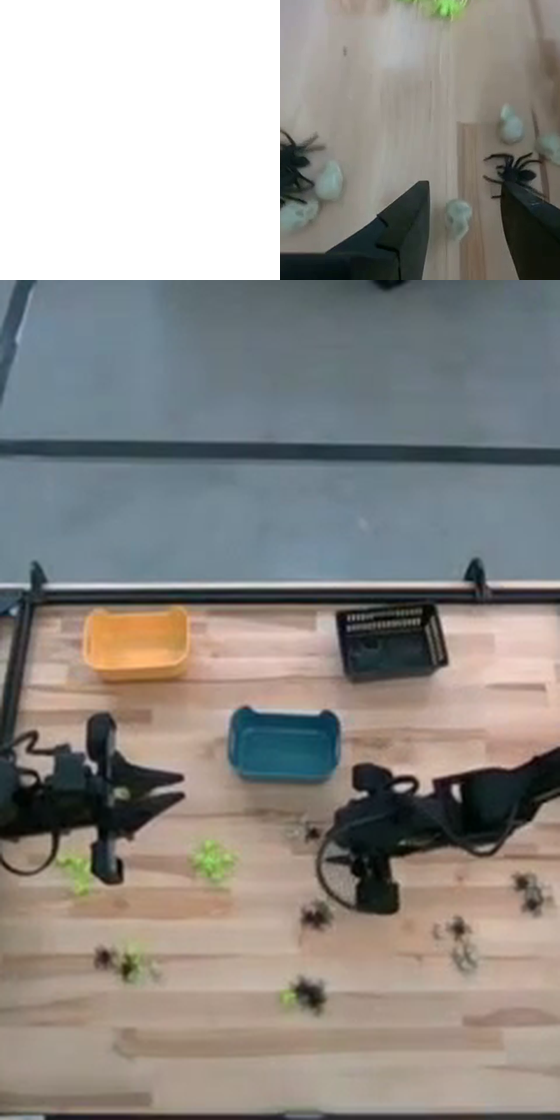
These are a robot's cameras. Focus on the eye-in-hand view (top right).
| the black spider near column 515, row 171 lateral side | right |
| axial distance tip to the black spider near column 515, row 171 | 0.033 m |
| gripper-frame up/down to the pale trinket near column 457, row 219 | down: 0.021 m |
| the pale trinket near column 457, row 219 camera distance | 0.131 m |
